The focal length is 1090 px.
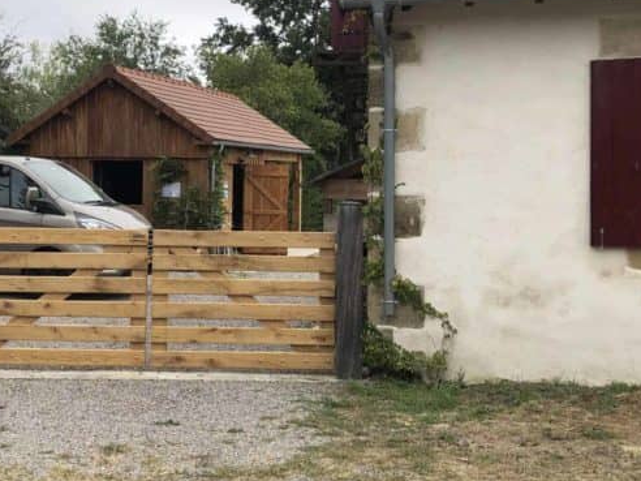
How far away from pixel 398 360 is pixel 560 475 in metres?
2.62

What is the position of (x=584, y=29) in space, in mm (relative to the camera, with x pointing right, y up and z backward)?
(2060, 1653, -8554)

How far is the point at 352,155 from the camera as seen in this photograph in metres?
44.9

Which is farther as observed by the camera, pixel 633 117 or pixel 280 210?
pixel 280 210

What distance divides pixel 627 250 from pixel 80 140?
1469 centimetres

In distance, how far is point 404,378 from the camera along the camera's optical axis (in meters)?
8.76

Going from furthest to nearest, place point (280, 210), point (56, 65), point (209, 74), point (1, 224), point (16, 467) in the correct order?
point (56, 65) > point (209, 74) > point (280, 210) > point (1, 224) > point (16, 467)

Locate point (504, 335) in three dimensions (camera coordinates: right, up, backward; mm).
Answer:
(1445, -742, -8717)

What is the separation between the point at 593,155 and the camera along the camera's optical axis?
847 centimetres

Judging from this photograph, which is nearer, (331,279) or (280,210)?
(331,279)

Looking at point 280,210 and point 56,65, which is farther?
point 56,65

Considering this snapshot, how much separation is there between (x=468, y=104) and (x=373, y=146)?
0.84m

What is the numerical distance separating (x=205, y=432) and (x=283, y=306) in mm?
2014

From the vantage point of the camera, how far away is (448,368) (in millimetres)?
8779

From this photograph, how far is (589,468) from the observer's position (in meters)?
6.34

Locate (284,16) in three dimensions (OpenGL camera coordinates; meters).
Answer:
(-1.74, 10.93, -52.55)

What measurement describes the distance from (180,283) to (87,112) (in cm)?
1327

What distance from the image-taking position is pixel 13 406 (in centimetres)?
775

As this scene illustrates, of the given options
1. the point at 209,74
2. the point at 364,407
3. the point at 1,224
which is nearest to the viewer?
the point at 364,407

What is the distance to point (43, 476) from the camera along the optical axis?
5.98 metres

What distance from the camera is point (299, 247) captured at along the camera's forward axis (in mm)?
9008

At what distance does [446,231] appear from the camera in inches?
346

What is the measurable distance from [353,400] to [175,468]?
7.16 feet
